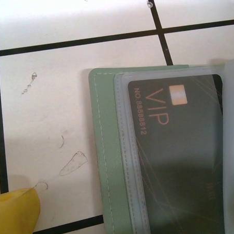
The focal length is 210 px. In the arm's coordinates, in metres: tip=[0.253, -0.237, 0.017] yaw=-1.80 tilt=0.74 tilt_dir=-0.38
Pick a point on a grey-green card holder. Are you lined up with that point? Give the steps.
Grey-green card holder: pixel (103, 155)
Spot straight below the gripper: (138, 199)
Offset right in the image ≈ -0.017 m
Offset up in the image ≈ 0.020 m
Image right, in the arm's axes = (cos(yaw), sin(yaw)) = (cos(-1.80), sin(-1.80)) = (-0.227, -0.974)
Image up, in the arm's axes = (-sin(yaw), cos(yaw)) = (0.974, -0.227)
Move = offset right × image right + offset up × image up = -0.017 × (-0.227, -0.974) + 0.020 × (0.974, -0.227) = (0.023, 0.012) m
Goal = tip + move = (0.253, -0.237) + (0.023, 0.012) = (0.276, -0.225) m
Distance to move = √(0.023² + 0.012²) = 0.026 m
Lined up (within 0.02 m)? 0.026 ≥ 0.02, so no
